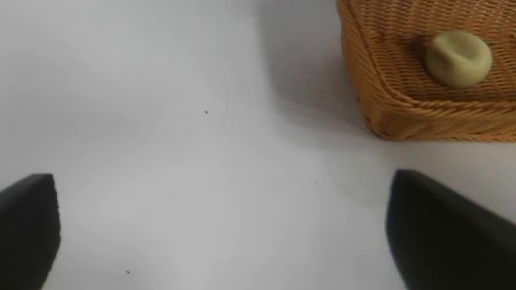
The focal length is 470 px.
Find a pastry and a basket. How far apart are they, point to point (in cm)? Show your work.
Pastry: at (458, 58), depth ~ 46.9 cm
Basket: at (406, 105), depth ~ 36.9 cm
Gap in the image plane ~ 10.0 cm
Depth gap = 46.9 - 36.9 = 10.0 cm
Total distance = sqrt(gap in the image plane**2 + depth gap**2) = sqrt(10.0**2 + 10.0**2) = 14.1 cm
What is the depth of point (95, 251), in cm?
35.0
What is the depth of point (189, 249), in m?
0.357
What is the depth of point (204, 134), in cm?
43.3
